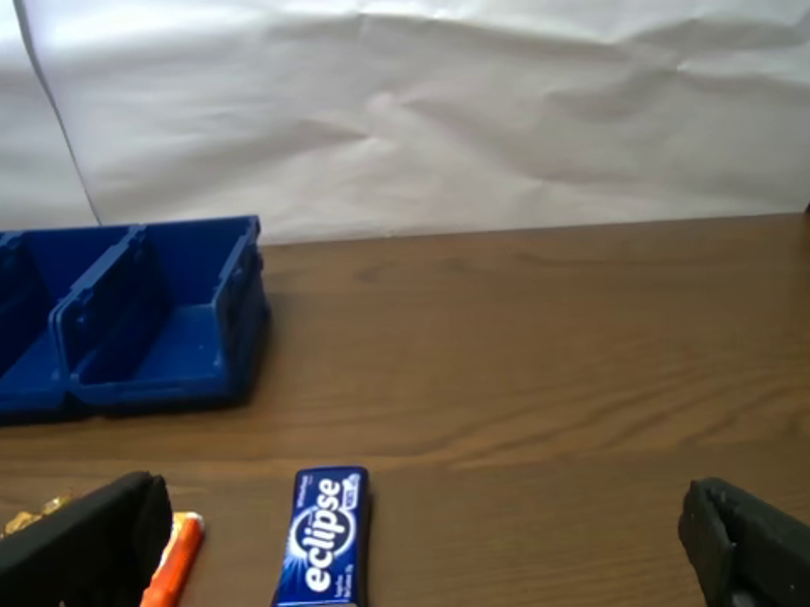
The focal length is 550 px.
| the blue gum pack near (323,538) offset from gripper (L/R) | Left 5.3 cm. |
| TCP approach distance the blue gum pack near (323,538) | 10.5 cm. |
